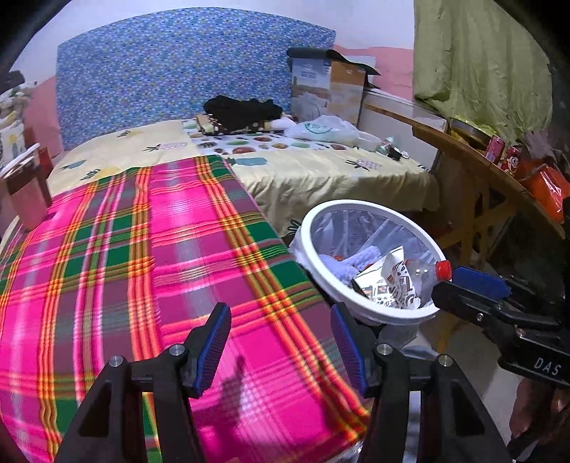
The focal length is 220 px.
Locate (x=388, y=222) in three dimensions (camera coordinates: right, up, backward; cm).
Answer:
(19.7, 5.2, -37.4)

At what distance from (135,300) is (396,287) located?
0.981 feet

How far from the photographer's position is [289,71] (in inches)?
45.21

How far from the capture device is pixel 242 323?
186 millimetres

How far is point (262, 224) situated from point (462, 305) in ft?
0.83

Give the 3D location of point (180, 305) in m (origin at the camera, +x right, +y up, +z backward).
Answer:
(-0.097, -0.053, -0.188)

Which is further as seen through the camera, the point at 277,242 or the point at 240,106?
the point at 240,106

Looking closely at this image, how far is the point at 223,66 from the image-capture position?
3.182ft

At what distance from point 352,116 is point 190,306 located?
4.714ft

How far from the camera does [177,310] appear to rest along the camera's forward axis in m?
0.18

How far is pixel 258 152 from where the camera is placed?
752mm

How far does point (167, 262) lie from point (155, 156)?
675 mm

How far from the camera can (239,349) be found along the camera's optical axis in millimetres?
167

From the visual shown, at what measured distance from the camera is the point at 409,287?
22.8 cm

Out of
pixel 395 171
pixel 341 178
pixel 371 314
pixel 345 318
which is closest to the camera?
pixel 345 318

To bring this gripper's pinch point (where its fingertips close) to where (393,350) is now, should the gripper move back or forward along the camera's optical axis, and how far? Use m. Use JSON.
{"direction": "back", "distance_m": 0.058}

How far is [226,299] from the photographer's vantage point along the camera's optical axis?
0.664ft

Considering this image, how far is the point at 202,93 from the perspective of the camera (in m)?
1.05

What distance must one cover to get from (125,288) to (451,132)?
3.856 feet

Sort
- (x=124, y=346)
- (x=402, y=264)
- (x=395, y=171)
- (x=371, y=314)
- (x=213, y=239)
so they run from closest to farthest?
(x=124, y=346) → (x=371, y=314) → (x=402, y=264) → (x=213, y=239) → (x=395, y=171)

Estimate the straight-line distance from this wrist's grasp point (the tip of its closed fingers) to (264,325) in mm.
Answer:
68

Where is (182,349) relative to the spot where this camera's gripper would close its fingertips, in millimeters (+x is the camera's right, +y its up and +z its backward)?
(-39, -4, 57)

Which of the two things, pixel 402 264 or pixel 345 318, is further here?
pixel 402 264

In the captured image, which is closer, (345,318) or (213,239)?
(345,318)

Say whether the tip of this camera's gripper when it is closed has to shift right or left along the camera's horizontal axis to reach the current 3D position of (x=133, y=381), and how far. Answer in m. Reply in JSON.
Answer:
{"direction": "left", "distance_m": 0.056}

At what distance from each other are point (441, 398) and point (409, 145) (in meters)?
1.35

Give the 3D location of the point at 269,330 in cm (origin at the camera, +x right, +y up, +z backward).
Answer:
(-1.2, -7.1, -18.5)
